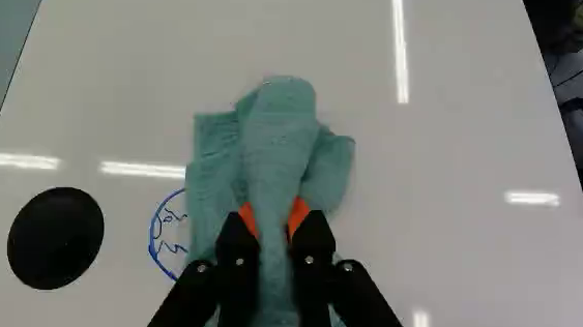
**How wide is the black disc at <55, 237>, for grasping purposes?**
0.090 m

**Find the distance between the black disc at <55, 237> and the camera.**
0.217 m

